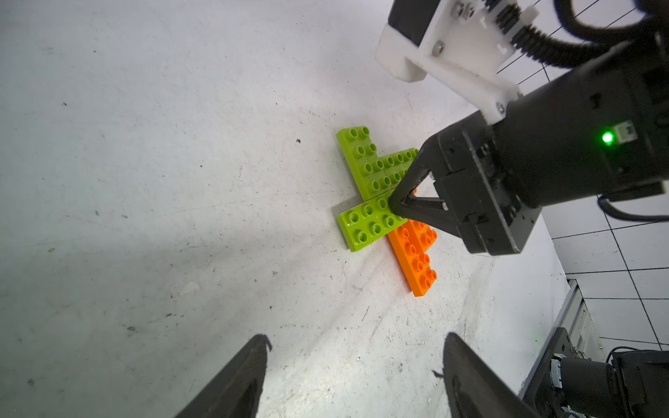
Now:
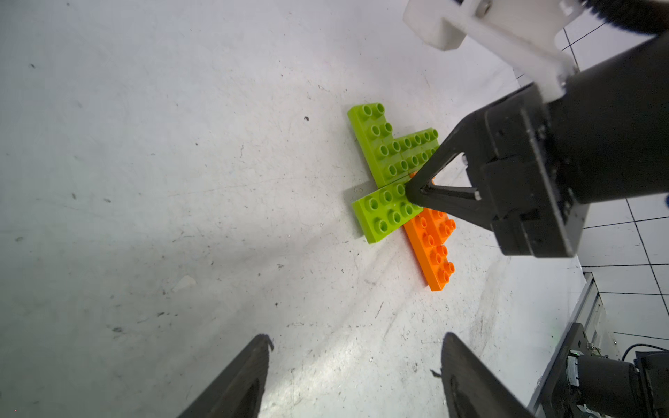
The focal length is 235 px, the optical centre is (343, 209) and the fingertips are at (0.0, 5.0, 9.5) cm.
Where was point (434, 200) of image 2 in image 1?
[412, 211]
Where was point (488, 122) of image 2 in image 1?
[440, 143]
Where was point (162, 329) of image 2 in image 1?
[170, 328]
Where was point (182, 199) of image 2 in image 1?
[188, 214]
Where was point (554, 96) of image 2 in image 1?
[495, 120]
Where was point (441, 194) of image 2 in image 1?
[418, 205]
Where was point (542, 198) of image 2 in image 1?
[488, 203]
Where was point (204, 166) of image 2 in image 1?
[207, 185]
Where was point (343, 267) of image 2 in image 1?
[331, 274]
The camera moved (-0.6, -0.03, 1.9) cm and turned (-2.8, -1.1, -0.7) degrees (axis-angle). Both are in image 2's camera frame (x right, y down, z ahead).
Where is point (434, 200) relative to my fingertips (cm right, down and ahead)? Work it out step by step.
Same point in image 1: (412, 211)
Lens distortion: small
Without the rotation = (412, 211) rotated by (2.8, 1.1, 0.7) degrees = (417, 200)
Shift in x = 417 - 434 = -17 px
Pixels from centre = 417 - 343 = 74 px
Depth = (focal length × move right - pixels from centre × move ahead) / shift = (235 × (-0.6) - 74 × 1.9) / (-17) = (-141 - 140.6) / (-17) = -281.6 / (-17) = 16.6 cm
Right of the camera = (x - centre x) × depth / focal length = (434 - 343) × 16.6 / 235 = 6.4 cm
Down from the camera = (y - centre y) × depth / focal length = (200 - 209) × 16.6 / 235 = -0.6 cm
Offset = (right, down, depth) - fingertips = (6.4, -0.6, 16.6) - (0.0, 5.0, 9.5) = (6.4, -5.6, 7.1) cm
Is that point where the fingertips would close? no
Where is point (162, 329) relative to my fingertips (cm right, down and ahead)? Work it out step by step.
Same point in image 1: (170, 328)
Lens distortion: small
Without the rotation = (170, 328) rotated by (2.8, 1.1, 0.7) degrees = (179, 310)
Shift in y = 310 - 329 = -19 px
Pixels from centre = 310 - 209 = 101 px
Depth = (focal length × move down - pixels from centre × move ahead) / shift = (235 × (-0.03) - 101 × 1.9) / (-19) = (-7.05 - 191.9) / (-19) = -198.95 / (-19) = 10.5 cm
Right of the camera ≈ -8.2 cm
Down from the camera ≈ 5.0 cm
Offset = (right, down, depth) - fingertips = (-8.2, 5.0, 10.5) - (0.0, 5.0, 9.5) = (-8.2, 0.0, 1.0) cm
Is that point where the fingertips would close? no
